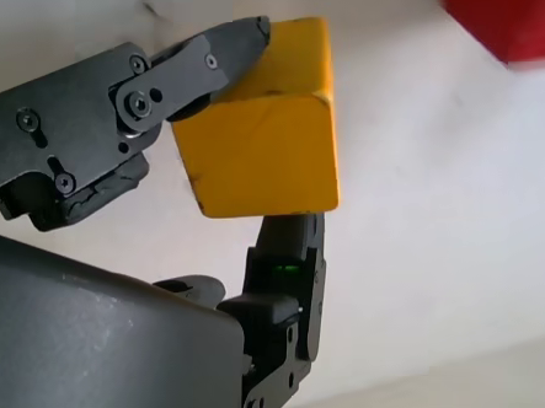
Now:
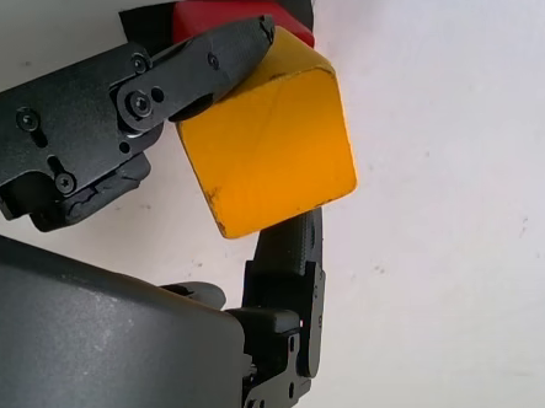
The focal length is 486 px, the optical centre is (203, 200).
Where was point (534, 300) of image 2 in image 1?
out of view
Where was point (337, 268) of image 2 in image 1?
[533, 172]
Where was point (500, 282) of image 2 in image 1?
out of view
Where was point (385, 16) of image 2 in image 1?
out of view
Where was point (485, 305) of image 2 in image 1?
out of view
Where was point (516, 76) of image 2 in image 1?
out of view
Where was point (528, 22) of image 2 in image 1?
out of view
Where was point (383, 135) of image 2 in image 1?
out of view
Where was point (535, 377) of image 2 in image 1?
out of view
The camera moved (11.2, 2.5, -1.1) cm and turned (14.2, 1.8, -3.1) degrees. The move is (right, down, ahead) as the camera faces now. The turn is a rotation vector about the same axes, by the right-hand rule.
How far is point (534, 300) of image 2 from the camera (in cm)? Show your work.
Match in image 1: out of view, so can't triangulate
Estimated depth ≈ 37.0 cm
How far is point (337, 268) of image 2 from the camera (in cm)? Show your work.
Match in image 1: (533, 172)
Lens distortion: small
Corrected for the turn = (533, 172) rotated by (-14.2, -1.8, 3.1) degrees = (515, 311)
Disparity in x = 515 − 337 = 178 px
Pixels from centre = 515 − 203 = 312 px
Depth = (focal length × move right − pixels from centre × move ahead) / disparity = (486 × 11.2 − 312 × (-1.1)) / 178 = (5443.2 − (-343.2)) / 178 = 5786.4 / 178 = 32.5 cm
